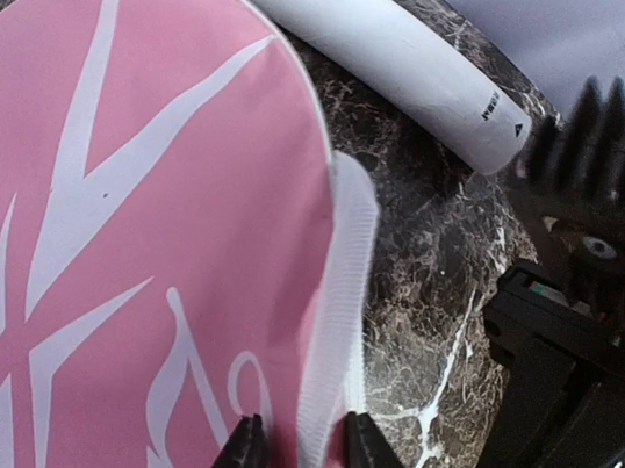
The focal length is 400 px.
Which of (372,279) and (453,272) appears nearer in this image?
(372,279)

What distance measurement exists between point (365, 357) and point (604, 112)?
0.205 m

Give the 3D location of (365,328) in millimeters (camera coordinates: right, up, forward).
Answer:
(32, -57, 237)

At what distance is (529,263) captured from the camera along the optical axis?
0.131 m

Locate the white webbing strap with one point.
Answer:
(336,323)

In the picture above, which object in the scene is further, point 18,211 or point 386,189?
point 386,189

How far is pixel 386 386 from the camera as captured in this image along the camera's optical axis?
0.231m

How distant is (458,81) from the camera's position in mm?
258

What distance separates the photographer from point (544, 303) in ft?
0.374

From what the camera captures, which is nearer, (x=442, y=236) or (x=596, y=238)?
(x=596, y=238)

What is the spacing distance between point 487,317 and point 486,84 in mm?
203

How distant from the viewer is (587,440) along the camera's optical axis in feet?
0.256

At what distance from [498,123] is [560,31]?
30.4 centimetres

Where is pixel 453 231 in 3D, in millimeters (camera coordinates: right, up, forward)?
(106, 1, 289)

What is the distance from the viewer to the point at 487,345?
0.271m

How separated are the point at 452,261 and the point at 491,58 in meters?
0.274

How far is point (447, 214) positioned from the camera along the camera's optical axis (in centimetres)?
29.2

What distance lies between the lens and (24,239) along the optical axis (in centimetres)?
16.4
